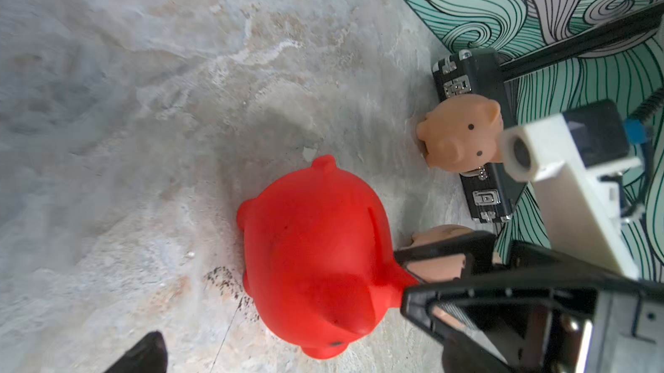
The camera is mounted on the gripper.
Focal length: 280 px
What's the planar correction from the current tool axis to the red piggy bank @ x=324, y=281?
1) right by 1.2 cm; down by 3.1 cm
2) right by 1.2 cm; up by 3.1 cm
1
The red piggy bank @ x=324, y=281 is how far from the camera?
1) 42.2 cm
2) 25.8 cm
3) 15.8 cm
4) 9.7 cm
3
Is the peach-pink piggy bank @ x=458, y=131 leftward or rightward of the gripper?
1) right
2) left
1
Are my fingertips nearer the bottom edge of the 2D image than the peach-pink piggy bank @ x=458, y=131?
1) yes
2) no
1
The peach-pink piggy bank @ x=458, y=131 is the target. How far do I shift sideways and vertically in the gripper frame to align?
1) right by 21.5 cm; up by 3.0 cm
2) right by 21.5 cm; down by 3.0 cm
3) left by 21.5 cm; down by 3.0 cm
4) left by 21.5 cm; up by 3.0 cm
2
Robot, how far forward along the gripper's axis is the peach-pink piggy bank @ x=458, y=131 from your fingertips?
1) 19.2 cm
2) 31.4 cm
2
